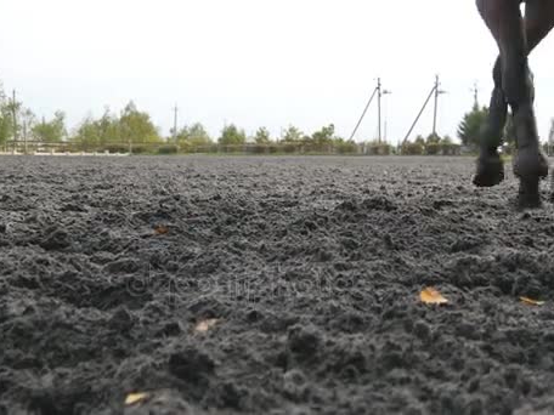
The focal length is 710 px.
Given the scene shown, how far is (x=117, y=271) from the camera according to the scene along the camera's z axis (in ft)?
8.57

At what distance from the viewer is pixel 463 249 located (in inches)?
122

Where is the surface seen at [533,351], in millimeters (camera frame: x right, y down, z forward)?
(643, 361, 1798)

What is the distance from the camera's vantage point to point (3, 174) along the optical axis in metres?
9.02

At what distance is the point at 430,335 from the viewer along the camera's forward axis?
1.86 m

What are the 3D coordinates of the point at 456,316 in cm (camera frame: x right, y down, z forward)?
(51, 31, 203)

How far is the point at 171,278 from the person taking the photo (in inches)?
97.8

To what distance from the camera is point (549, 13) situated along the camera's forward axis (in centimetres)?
428

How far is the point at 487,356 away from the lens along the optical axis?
176 cm

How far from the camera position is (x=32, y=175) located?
8835 millimetres

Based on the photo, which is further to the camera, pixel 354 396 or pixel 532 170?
pixel 532 170

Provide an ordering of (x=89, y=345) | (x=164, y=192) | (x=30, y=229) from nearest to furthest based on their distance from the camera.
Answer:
1. (x=89, y=345)
2. (x=30, y=229)
3. (x=164, y=192)

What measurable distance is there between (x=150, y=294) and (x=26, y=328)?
0.48 m

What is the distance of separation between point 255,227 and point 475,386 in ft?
7.04

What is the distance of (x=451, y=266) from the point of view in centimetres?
263

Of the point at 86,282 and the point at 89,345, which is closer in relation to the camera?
the point at 89,345

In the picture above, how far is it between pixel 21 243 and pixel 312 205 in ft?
7.28

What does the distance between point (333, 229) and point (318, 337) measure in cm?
169

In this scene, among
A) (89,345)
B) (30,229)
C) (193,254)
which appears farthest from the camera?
(30,229)

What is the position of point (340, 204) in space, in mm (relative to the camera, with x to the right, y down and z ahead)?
(384, -18, 4278)

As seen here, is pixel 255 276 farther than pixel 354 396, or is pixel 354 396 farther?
pixel 255 276

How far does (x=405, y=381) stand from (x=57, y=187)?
5617mm

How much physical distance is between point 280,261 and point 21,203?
8.88ft
